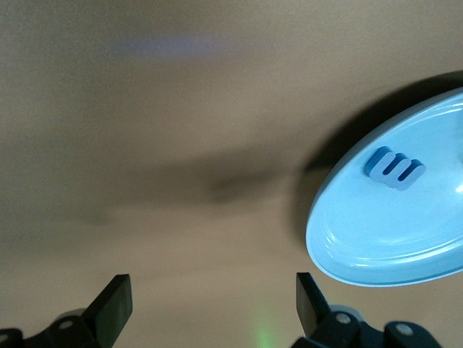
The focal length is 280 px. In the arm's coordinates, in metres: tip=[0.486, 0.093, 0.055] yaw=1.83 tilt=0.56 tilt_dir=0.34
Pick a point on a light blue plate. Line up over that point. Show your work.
Light blue plate: at (377, 235)
Spot straight below the gripper: (213, 205)
Gap right in the image ≈ 0.140 m
Gap up in the image ≈ -0.043 m
Image right, in the arm's axes = (cos(yaw), sin(yaw)) = (cos(1.83), sin(1.83)) = (-0.256, 0.967)
Image up, in the arm's axes = (-sin(yaw), cos(yaw)) = (-0.967, -0.256)
Move = gap right * image right + gap up * image up = 0.140 * (-0.256, 0.967) + (-0.043) * (-0.967, -0.256) = (0.006, 0.146) m
Target = tip + move = (0.486, 0.093) + (0.006, 0.146) = (0.492, 0.239) m
Distance to move = sqrt(0.006^2 + 0.146^2) = 0.146 m
Lined up to begin with (within 0.02 m)? 0.146 >= 0.02, so no
